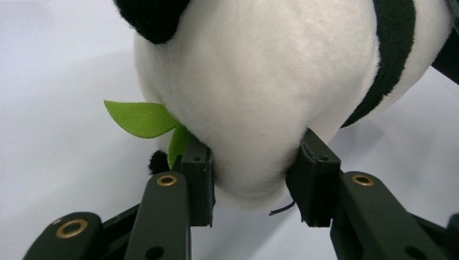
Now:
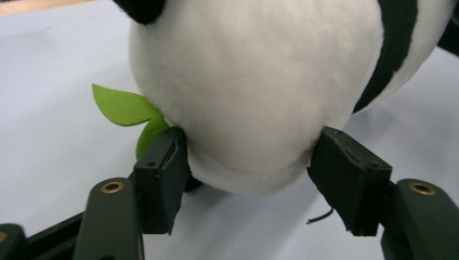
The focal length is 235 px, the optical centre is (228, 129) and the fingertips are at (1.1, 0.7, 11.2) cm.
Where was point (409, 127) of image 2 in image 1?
[395, 145]
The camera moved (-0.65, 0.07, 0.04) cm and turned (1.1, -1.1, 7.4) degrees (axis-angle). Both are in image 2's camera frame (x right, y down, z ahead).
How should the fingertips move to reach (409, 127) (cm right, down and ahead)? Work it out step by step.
Same point in image 1: (395, 145)
Lens distortion: small
With the camera's turn undone = (395, 145) rotated by (-1.1, 1.1, -7.4) degrees = (403, 128)
Parallax in x = 403 − 409 = -6 px, too small to triangulate
Estimated depth ≈ 24.3 cm
Right of the camera ≈ 19.0 cm
Down from the camera ≈ -0.2 cm
From the fingertips = (right, down, depth) − fingertips = (19.0, -0.2, 24.3) − (1.1, 0.7, 11.2) = (17.9, -0.9, 13.1) cm
Between the fingers? no
